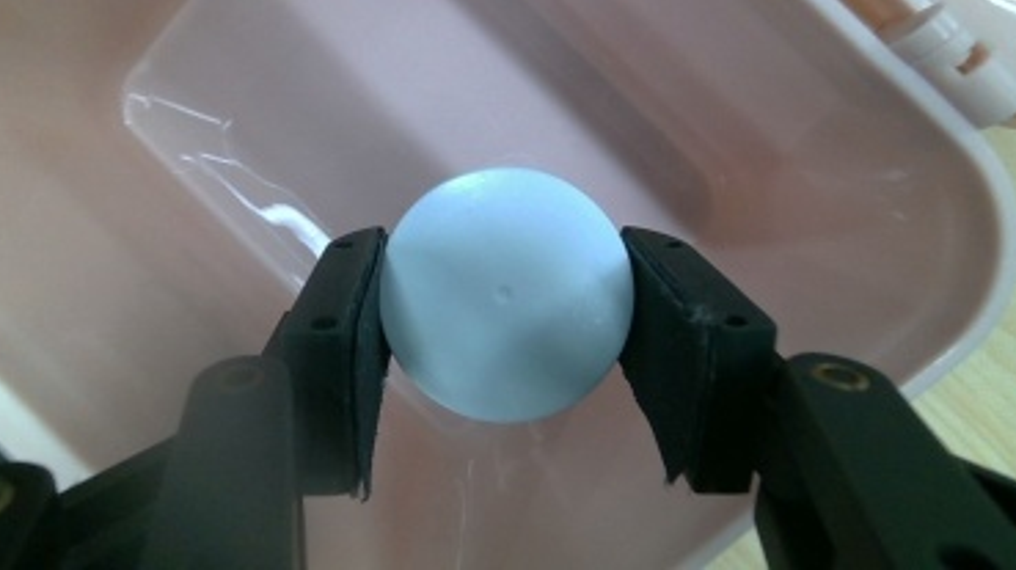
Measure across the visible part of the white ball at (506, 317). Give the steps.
Physical span ≈ 3.8 cm
Edge pixels: (506, 169), (506, 422)
Span in pixels = 422 - 169 = 253 px
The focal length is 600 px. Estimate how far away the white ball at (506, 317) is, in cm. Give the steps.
Distance = focal length * physical span / span in pixels = 600 * 3.8 / 253 = 9.0 cm
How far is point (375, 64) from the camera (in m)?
0.225
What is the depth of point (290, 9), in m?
0.226
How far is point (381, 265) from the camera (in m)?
0.096
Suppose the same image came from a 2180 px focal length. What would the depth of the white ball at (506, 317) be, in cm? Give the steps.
Distance = focal length * physical span / span in pixels = 2180 * 3.8 / 253 = 32.7 cm
